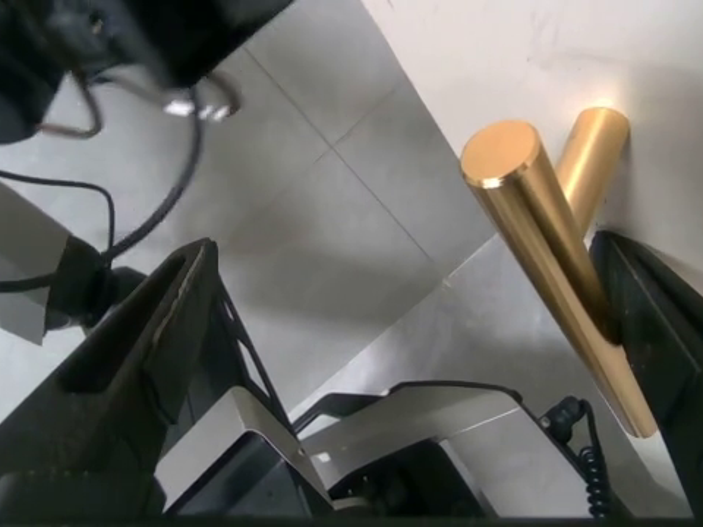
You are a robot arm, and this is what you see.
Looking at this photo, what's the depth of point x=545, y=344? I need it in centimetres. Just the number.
77.6
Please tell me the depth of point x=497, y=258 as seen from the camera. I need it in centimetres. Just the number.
89.9
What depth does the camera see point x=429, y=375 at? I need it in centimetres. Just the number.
87.8
